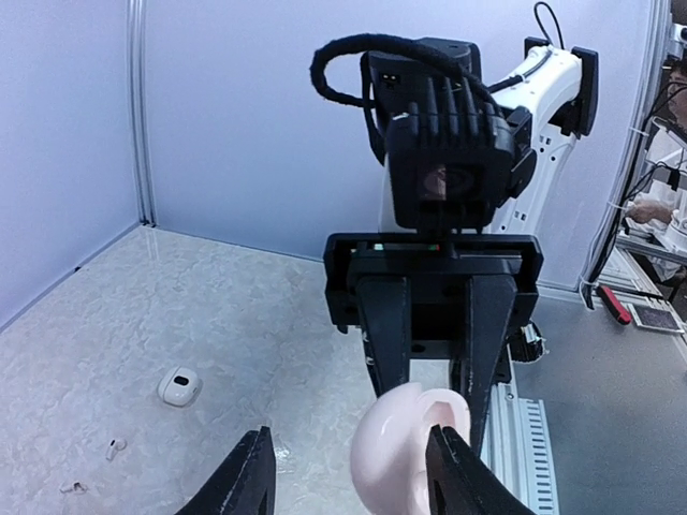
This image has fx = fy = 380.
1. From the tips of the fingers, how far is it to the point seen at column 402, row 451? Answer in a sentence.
The distance from the fingertips to the point seen at column 402, row 451 is 1.8 centimeters.
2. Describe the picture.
A black robot gripper on a white arm holds a white, cup-like object above a pale table, with another pair of black fingers at the bottom edge of the view.
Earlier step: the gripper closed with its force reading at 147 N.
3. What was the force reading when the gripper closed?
The force reading was 147 N.
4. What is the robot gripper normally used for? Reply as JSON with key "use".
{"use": "grasping and holding objects"}
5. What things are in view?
Robot gripper, white cup-like object, small white item, table, wall panels
